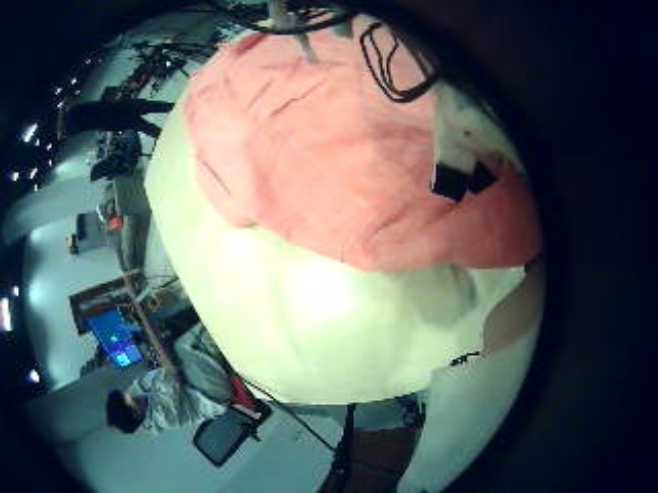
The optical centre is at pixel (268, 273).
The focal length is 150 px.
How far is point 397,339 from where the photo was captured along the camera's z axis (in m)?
0.132

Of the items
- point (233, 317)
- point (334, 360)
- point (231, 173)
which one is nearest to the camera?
point (231, 173)

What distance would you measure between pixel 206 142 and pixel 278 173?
0.393ft

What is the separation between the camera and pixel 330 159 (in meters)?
0.104

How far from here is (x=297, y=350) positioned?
216 millimetres

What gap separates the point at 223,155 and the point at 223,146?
1.0cm

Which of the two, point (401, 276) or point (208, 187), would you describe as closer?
point (401, 276)

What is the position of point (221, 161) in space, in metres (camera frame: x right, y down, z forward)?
(-0.058, -0.137, 0.157)

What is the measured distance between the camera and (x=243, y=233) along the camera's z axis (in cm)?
20.8

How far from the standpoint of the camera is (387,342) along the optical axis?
0.139 m

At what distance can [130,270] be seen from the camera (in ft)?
9.784

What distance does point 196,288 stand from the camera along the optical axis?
1.079 feet

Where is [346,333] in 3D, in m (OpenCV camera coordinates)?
(0.094, 0.073, 0.166)

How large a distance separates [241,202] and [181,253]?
0.235 metres

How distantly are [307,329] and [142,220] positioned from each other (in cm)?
321.1

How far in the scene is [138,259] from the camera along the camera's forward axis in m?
2.999

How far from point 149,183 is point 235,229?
429mm

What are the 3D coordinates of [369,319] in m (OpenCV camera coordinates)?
(0.110, 0.051, 0.147)

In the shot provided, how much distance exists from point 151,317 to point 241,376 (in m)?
0.878

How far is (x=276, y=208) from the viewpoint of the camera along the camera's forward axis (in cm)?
14.4

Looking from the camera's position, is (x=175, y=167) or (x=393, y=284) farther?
(x=175, y=167)

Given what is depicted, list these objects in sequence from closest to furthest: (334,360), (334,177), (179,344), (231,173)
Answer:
(334,177) → (231,173) → (334,360) → (179,344)
